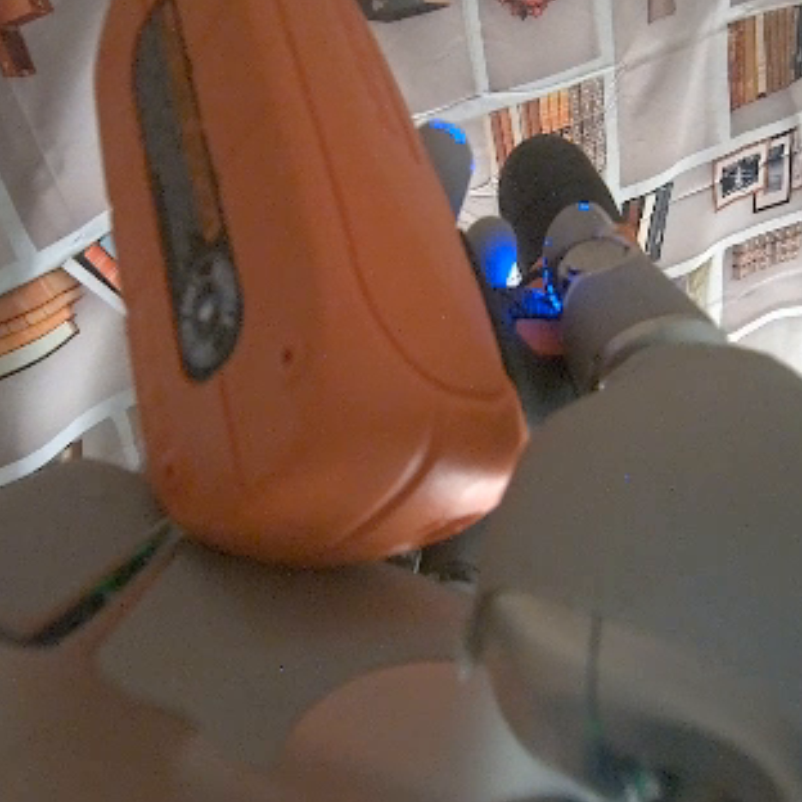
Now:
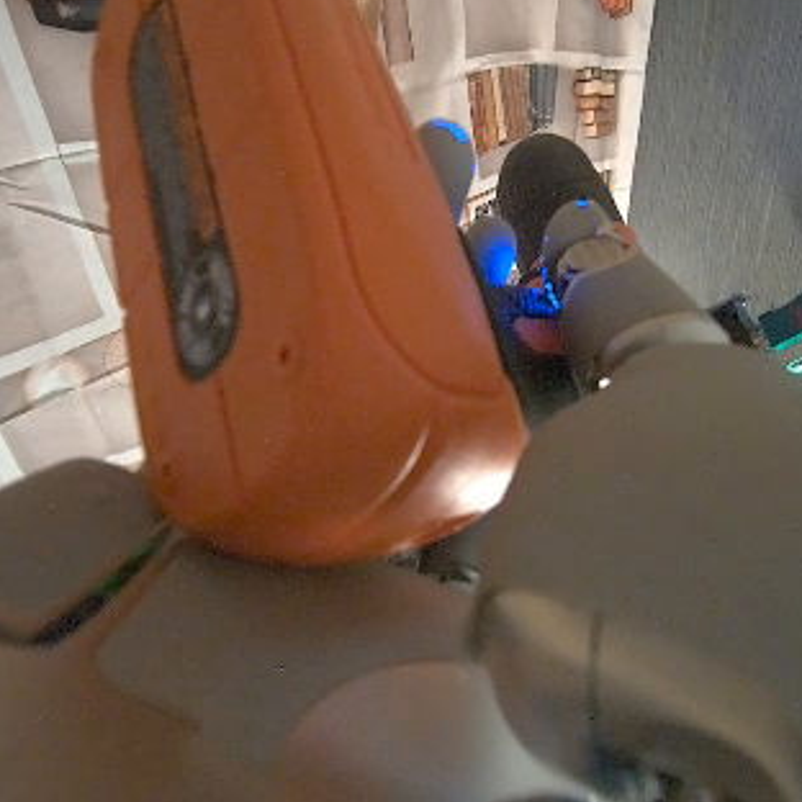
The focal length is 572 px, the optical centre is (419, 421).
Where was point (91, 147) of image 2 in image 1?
hidden
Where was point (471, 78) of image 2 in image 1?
[733, 27]
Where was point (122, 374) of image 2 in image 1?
hidden
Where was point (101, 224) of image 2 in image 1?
hidden
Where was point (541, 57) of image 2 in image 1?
out of view
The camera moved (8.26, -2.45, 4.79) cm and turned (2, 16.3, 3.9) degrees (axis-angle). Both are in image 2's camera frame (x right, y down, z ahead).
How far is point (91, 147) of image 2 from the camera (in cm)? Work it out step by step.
Match in image 1: hidden, so can't triangulate
Estimated depth ~ 55.5 cm
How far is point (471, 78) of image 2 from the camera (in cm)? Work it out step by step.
Match in image 1: (733, 27)
Lens distortion: small, but non-square pixels can throw off triangulation
Estimated depth ~ 84.5 cm
